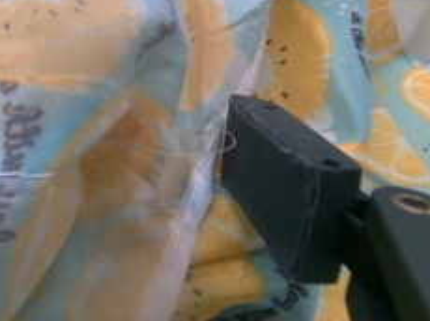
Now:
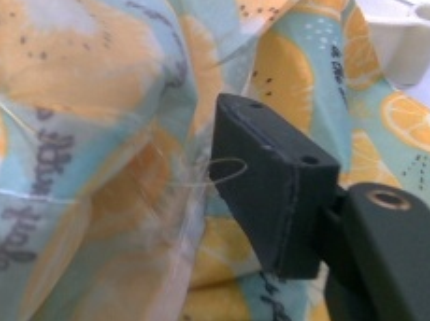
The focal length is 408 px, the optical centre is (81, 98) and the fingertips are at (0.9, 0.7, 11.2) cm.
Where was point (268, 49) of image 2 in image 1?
[283, 16]
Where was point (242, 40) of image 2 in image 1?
[254, 2]
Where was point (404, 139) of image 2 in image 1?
[426, 114]
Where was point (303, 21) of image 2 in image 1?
out of view
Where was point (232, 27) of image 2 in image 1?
out of view
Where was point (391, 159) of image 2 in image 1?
[412, 135]
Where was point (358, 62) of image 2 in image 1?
[378, 35]
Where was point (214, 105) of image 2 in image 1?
[223, 71]
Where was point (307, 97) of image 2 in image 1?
[324, 65]
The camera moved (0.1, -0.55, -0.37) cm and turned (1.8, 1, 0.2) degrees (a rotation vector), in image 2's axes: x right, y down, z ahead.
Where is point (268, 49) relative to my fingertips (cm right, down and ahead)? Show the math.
In image 1: (283, 16)
Lens distortion: small
Corrected for the turn = (283, 16) rotated by (-1.8, -1, -0.2) degrees = (273, 29)
Shift in y = 29 - 49 = -20 px
Pixels from centre = 29 - 98 = -69 px
Depth = (focal length * move down - pixels from centre * move ahead) / shift = (408 * (-0.55) - (-69) * (-0.37)) / (-20) = (-224.4 - 25.53) / (-20) = -249.93 / (-20) = 12.5 cm
Right of the camera = (x - centre x) * depth / focal length = (268 - 81) * 12.5 / 408 = 5.7 cm
Down from the camera = (y - centre y) * depth / focal length = (49 - 98) * 12.5 / 408 = -1.5 cm
Offset = (right, down, depth) - fingertips = (5.7, -1.5, 12.5) - (0.9, 0.7, 11.2) = (4.8, -2.2, 1.3) cm
Between the fingers? no
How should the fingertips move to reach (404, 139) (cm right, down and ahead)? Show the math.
In image 1: (426, 114)
Lens distortion: small
Corrected for the turn = (426, 114) rotated by (-1.8, -1, -0.2) degrees = (415, 125)
Shift in y = 125 - 139 = -14 px
Pixels from centre = 125 - 98 = 27 px
Depth = (focal length * move down - pixels from centre * move ahead) / shift = (408 * (-0.55) - 27 * (-0.37)) / (-14) = (-224.4 - (-9.99)) / (-14) = -214.41 / (-14) = 15.3 cm
Right of the camera ≈ 12.3 cm
Down from the camera ≈ 1.6 cm
Offset = (right, down, depth) - fingertips = (12.3, 1.6, 15.3) - (0.9, 0.7, 11.2) = (11.4, 0.9, 4.1) cm
Between the fingers? no
